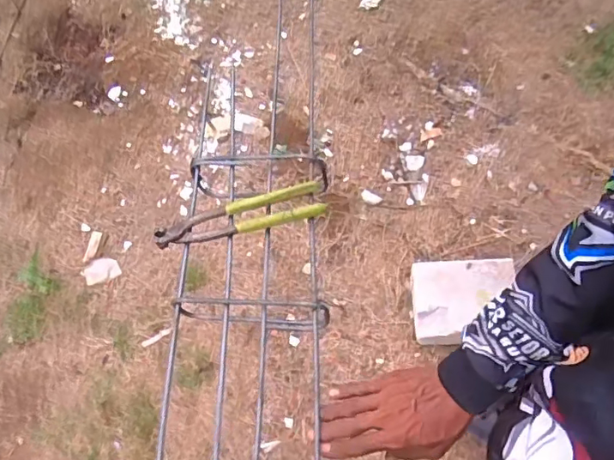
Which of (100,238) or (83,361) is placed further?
(100,238)

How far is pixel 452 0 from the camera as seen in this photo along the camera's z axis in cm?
182.7

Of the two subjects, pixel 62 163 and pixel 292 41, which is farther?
pixel 292 41

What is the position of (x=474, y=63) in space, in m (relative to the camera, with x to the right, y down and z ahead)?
(0.554, -0.548, 1.721)

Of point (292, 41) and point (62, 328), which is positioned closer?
point (62, 328)

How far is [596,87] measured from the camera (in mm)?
1636

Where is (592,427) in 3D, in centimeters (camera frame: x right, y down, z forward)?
(18.7, 13.0, 34.2)

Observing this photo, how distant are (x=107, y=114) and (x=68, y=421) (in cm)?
94.3

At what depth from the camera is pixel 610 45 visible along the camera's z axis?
1.73m

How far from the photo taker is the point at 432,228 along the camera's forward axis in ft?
5.00

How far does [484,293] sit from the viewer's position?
4.216 feet

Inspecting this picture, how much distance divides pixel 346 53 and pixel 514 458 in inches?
59.92

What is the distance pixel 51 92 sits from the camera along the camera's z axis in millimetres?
1791

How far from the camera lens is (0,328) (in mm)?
1449

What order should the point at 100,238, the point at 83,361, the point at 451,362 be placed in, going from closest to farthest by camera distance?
the point at 451,362 → the point at 83,361 → the point at 100,238

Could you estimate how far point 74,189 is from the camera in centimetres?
160.4

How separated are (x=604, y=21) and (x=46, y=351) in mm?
2038

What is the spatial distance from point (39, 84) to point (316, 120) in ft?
3.20

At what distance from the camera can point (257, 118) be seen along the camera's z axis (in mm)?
1667

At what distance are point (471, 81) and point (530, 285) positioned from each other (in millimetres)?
1402

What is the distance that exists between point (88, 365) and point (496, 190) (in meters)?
1.26

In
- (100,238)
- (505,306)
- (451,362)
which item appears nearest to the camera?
(505,306)

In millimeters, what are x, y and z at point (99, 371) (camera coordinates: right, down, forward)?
(-556, 379, 1399)
